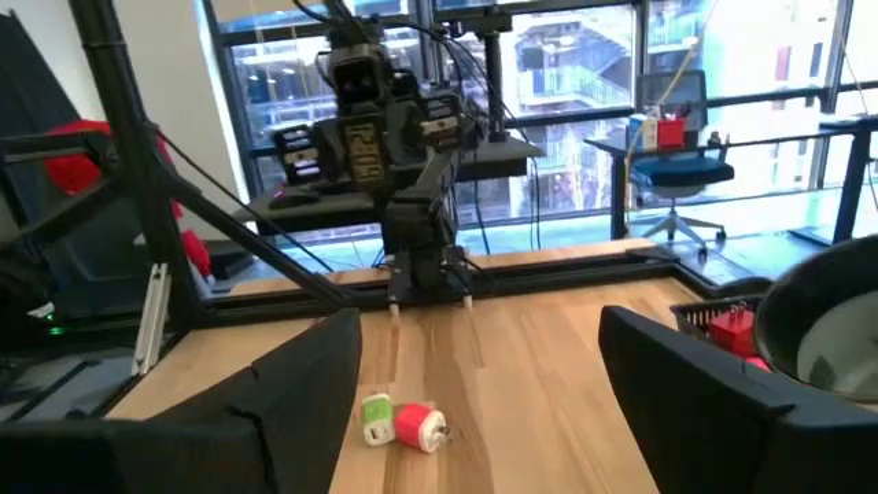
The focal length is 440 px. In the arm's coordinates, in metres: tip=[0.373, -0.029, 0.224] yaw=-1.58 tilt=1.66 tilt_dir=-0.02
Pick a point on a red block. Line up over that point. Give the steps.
Red block: at (733, 323)
Spot straight below the gripper: below the image
Offset right in the image ≈ 0.245 m
Offset up in the image ≈ 0.286 m
Image right, in the arm's axes = (cos(yaw), sin(yaw)) = (cos(-1.58), sin(-1.58)) = (-0.009, -1.000)
Image up, in the arm's axes = (-sin(yaw), cos(yaw)) = (1.000, -0.009)
Move = offset right × image right + offset up × image up = 0.245 × (-0.009, -1.000) + 0.286 × (1.000, -0.009) = (0.284, -0.248) m
Target = tip + move = (0.373, -0.029) + (0.284, -0.248) = (0.657, -0.277) m
Distance to move = √(0.284² + (-0.248)²) = 0.377 m
Lined up before the move (within 0.02 m)? 0.377 ≥ 0.02, so no
